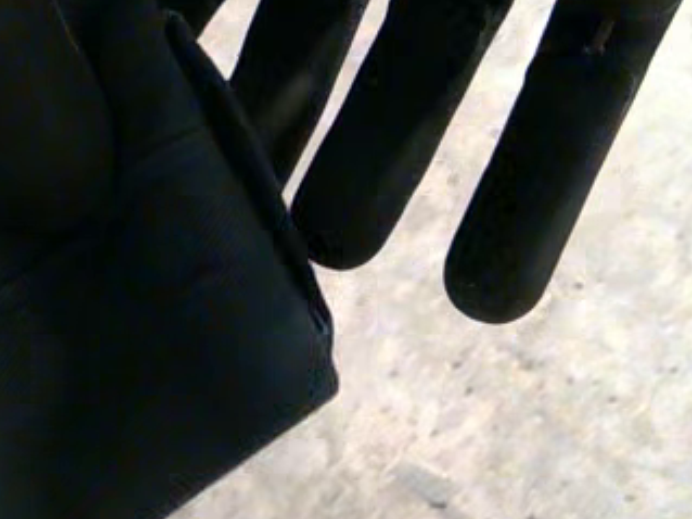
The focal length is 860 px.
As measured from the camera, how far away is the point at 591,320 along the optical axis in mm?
642

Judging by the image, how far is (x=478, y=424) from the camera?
0.62 m

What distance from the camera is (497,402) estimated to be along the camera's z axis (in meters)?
0.62

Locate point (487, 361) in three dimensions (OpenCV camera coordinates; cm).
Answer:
(10.0, 7.4, 63.3)

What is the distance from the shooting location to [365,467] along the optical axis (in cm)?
60.6

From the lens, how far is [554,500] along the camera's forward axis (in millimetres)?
594

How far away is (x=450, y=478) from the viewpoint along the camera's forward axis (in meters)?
0.60

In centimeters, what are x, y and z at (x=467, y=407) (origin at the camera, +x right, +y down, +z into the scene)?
(8.5, 10.5, 62.1)

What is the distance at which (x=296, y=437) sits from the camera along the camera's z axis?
61.5 centimetres

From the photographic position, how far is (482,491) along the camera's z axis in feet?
1.96

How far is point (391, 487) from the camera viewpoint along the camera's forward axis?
0.60 metres

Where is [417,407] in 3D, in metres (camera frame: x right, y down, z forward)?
(0.050, 0.106, 0.622)
